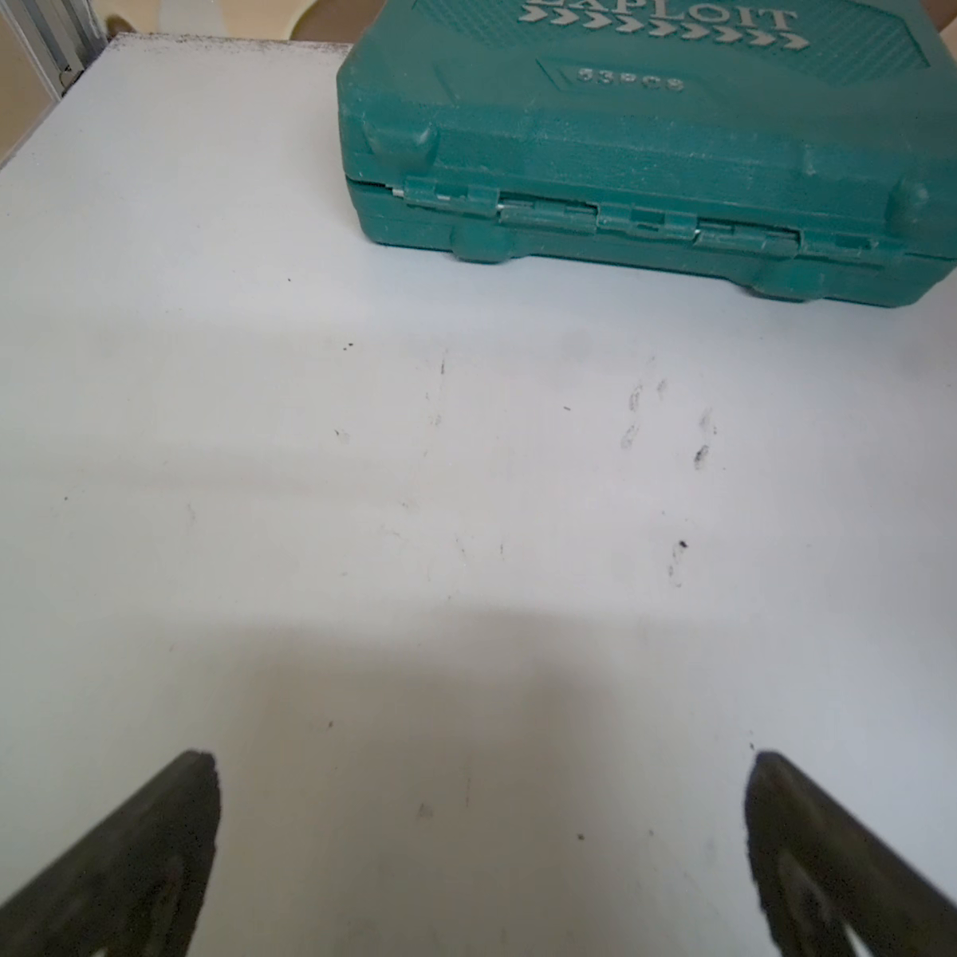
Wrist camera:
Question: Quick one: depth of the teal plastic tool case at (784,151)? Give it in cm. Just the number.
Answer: 17.8

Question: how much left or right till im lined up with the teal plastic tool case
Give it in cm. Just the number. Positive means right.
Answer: 10.1

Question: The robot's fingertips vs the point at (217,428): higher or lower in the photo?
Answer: lower

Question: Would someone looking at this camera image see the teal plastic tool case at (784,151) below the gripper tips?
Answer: no

